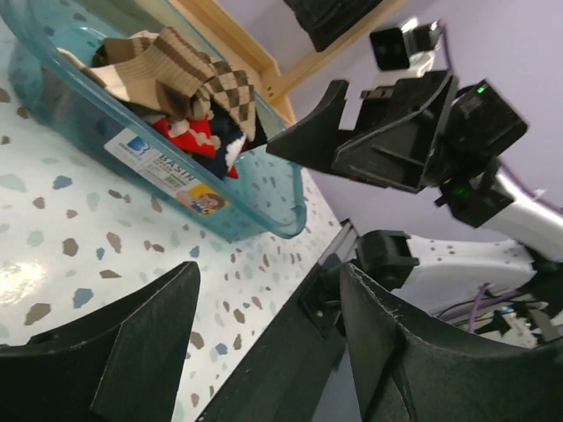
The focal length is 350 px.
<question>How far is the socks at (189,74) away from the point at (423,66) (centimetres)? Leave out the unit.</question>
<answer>23.6</answer>
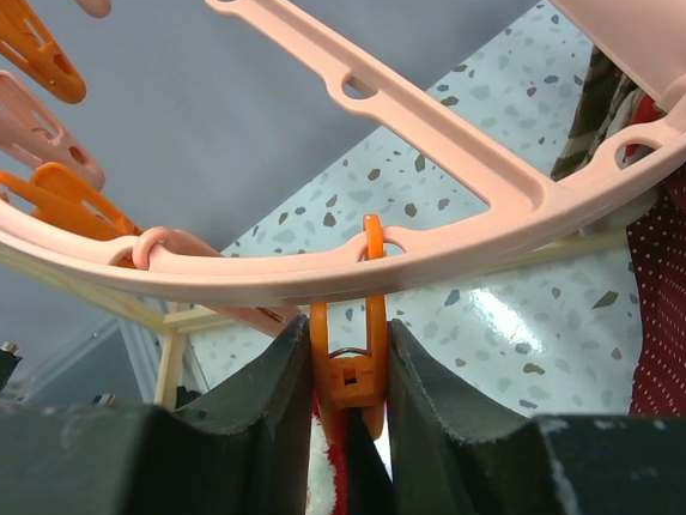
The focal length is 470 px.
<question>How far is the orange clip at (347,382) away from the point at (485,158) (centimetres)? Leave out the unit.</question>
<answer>6.6</answer>
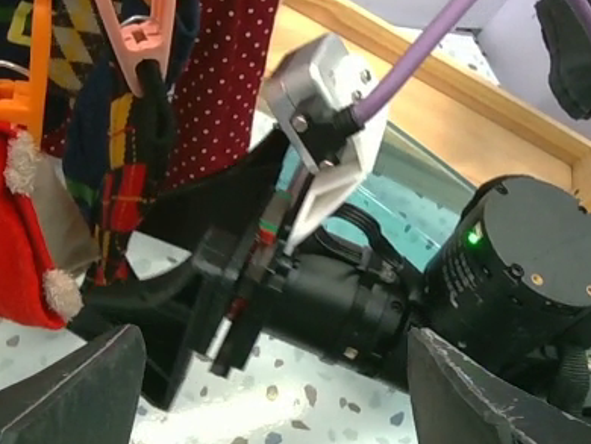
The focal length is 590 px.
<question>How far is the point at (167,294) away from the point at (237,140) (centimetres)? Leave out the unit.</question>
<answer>28.2</answer>
